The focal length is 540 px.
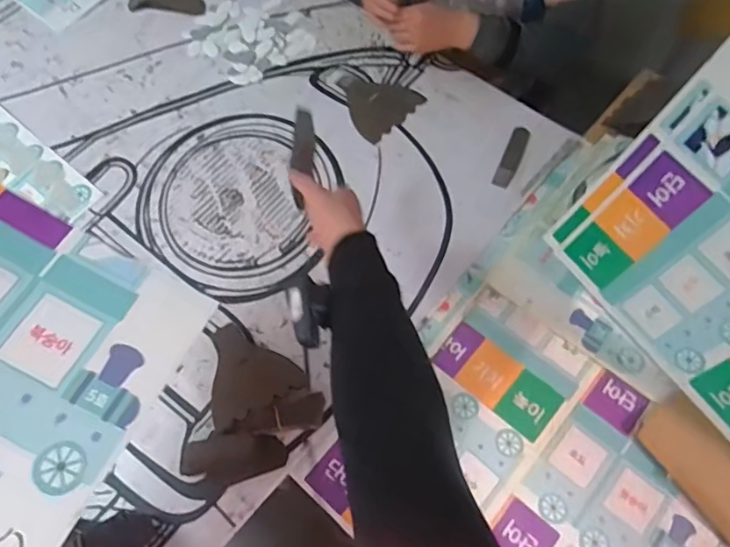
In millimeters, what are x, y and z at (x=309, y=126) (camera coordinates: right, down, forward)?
(-80, -209, 758)

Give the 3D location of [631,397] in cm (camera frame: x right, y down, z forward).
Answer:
(41.6, 19.5, 87.2)

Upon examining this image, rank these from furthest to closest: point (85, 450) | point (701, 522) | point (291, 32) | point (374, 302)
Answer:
point (291, 32) → point (701, 522) → point (374, 302) → point (85, 450)

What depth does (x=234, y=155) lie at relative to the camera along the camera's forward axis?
1018 mm

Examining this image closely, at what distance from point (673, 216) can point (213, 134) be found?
2.626ft

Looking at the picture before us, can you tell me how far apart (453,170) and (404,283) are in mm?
254

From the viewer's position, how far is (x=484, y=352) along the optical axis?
880 mm

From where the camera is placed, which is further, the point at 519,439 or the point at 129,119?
the point at 129,119

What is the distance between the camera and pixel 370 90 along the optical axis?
1086 mm

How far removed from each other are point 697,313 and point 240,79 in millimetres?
924

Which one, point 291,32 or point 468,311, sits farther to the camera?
point 291,32

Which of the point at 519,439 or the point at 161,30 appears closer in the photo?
the point at 519,439

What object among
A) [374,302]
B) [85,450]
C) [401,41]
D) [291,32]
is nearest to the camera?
[85,450]

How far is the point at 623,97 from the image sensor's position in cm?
111.6

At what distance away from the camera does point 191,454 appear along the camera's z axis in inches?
30.97

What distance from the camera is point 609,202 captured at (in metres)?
0.87

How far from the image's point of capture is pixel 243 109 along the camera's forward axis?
1068 millimetres

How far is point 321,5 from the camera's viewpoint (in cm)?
120.8

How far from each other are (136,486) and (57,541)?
0.44m

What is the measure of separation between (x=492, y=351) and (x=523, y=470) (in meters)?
0.18

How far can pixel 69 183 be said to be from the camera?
985 millimetres

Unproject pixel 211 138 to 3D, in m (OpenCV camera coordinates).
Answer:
(-0.304, -0.267, 1.035)

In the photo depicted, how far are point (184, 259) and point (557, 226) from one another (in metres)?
0.65
